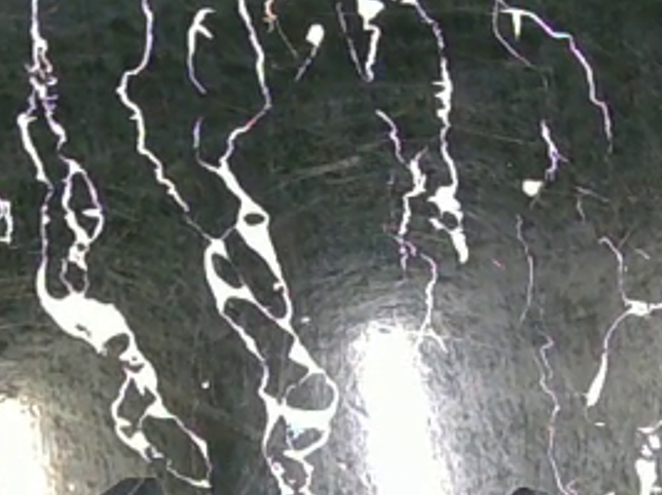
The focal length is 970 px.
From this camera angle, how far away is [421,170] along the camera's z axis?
0.339 m

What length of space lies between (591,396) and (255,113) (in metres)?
0.152

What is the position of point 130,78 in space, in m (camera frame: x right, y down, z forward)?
(-0.066, -0.055, 0.331)

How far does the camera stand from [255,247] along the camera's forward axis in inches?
12.97

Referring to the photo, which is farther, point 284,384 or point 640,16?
point 640,16

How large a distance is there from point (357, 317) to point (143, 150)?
0.295 ft

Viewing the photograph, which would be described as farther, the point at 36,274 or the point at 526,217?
the point at 526,217

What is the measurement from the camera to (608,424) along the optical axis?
33.7 centimetres

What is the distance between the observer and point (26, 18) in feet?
1.080

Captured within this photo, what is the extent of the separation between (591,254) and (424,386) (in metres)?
0.076

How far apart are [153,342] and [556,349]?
0.139 m

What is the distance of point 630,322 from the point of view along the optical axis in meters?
0.343

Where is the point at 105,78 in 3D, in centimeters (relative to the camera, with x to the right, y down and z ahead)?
(-7.4, -5.4, 33.0)

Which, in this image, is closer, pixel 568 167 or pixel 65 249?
pixel 65 249

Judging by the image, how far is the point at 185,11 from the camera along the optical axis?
1.101ft

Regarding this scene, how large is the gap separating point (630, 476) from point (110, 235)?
19.9 cm

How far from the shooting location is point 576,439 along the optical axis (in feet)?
1.101

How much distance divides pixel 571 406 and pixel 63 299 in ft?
0.581

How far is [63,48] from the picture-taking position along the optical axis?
1.081 feet

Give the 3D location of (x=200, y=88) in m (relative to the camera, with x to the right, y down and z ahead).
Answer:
(-0.043, -0.052, 0.333)

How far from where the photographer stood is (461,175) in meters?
0.341
